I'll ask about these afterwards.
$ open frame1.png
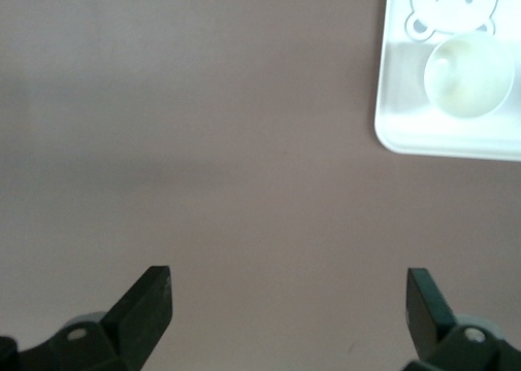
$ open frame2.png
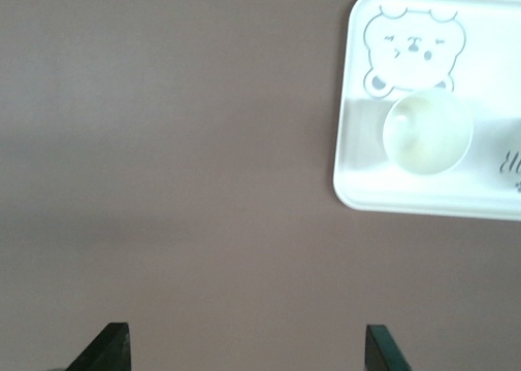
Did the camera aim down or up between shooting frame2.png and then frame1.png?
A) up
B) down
B) down
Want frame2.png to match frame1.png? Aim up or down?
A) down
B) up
A) down
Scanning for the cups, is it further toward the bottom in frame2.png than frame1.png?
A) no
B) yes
B) yes
